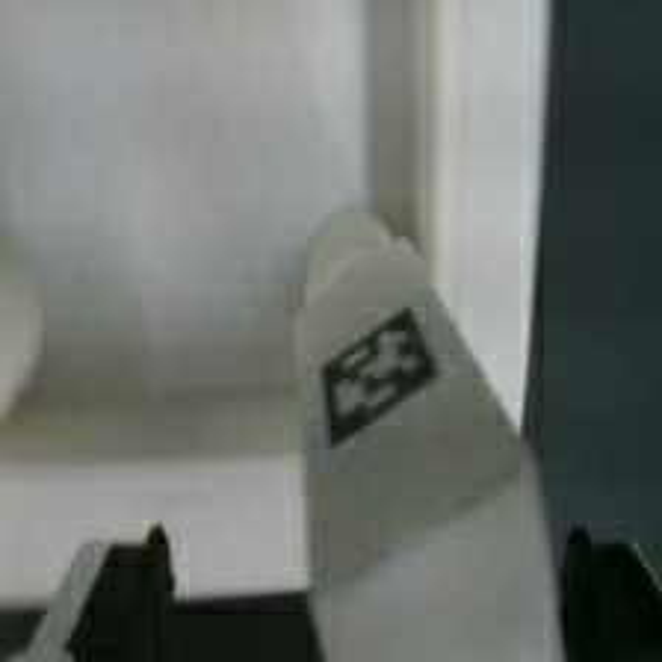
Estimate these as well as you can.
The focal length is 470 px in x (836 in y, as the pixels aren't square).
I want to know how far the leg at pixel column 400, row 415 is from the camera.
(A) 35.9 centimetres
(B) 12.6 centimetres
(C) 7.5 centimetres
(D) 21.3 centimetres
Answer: C
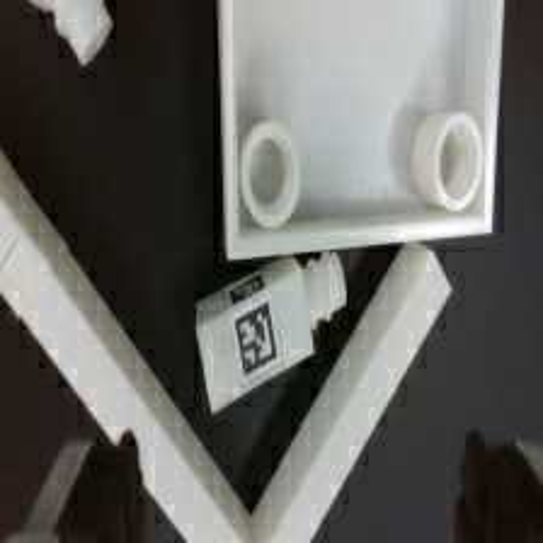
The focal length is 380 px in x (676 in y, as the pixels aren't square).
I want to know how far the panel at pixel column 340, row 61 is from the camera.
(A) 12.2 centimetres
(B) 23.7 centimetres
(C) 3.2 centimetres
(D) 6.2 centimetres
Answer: B
